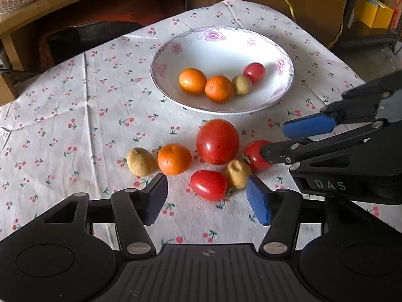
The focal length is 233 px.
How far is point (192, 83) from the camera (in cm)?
26.3
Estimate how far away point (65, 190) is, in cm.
20.6
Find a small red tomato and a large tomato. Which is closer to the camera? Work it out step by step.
Small red tomato: pixel (254, 72), depth ≈ 27.8 cm
Large tomato: pixel (217, 142), depth ≈ 20.3 cm
Comparison: 20.3 < 27.8
Closer: large tomato
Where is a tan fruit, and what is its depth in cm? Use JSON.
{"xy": [242, 85], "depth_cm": 26.6}
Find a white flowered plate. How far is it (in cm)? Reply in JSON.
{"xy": [287, 78], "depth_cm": 27.1}
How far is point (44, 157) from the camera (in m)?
0.230
